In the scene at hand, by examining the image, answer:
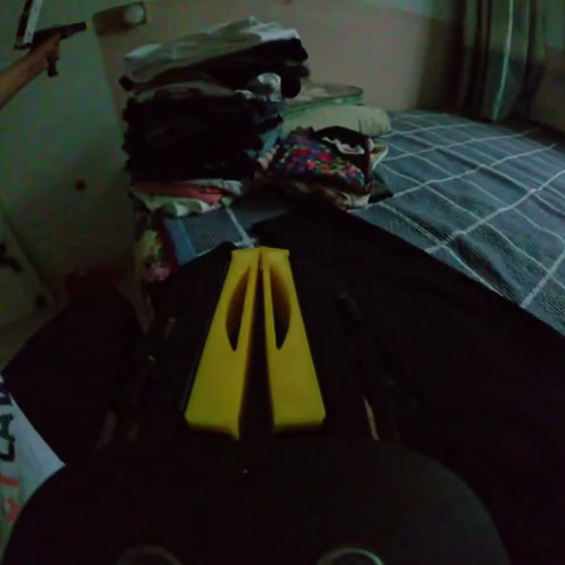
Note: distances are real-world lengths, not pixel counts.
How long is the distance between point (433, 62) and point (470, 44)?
321 millimetres

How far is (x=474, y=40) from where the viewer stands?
120.8 cm

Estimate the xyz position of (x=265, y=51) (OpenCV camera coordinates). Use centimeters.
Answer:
(-3.5, -54.3, 52.8)

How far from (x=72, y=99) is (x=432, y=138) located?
167.1cm

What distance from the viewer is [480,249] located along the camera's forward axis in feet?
1.857

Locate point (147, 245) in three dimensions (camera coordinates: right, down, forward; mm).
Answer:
(-339, -88, 652)

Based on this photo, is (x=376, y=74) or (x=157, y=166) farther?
(x=376, y=74)

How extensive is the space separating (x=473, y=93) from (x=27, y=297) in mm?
3146

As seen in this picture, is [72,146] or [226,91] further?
[72,146]

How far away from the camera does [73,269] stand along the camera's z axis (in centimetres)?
131.8

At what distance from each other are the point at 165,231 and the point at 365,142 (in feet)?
2.069

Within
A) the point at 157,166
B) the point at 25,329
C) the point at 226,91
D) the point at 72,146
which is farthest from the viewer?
the point at 25,329

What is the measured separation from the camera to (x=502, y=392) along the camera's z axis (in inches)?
13.27

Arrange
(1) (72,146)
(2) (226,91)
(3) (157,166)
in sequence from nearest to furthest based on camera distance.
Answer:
(2) (226,91), (3) (157,166), (1) (72,146)

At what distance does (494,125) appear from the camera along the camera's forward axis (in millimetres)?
1394

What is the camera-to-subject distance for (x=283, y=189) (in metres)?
0.723

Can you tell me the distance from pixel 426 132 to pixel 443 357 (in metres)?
1.281

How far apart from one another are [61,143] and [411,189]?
4.760 feet

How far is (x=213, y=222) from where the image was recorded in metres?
0.672

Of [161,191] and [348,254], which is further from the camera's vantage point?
[161,191]

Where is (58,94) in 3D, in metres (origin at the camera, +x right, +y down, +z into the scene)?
(-0.971, -0.784, 0.804)

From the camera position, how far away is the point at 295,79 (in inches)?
28.25

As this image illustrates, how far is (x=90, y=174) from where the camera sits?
3.586 ft
